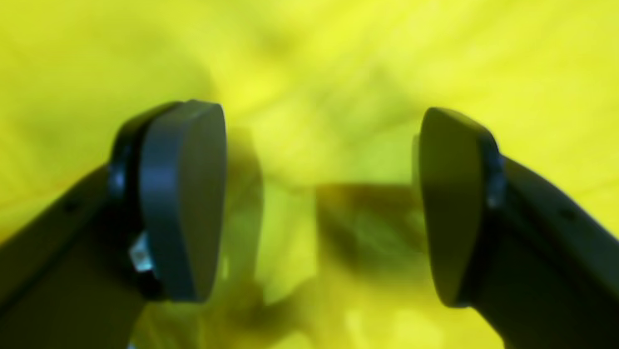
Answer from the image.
Prompt: Camera distance of the surface at (473, 271)? Give it in inches. Digits only.
Response: 3.4

Prompt: The surface at (596, 115): less than 4 inches from camera? Return a boolean.
Response: false

Prompt: How far does the camera sit from the surface at (537, 19)? Give it in inches. Digits only.
Response: 5.3

Prompt: Estimate the camera's range to the surface at (292, 170). Give it in inches. Digits only.
Response: 5.5

Prompt: What distance is the surface at (295, 72) from the camera at? Give it in inches. Digits only.
Response: 5.3

Prompt: depth from camera for the surface at (272, 264)
Give it in inches. Digits only.
Response: 5.6

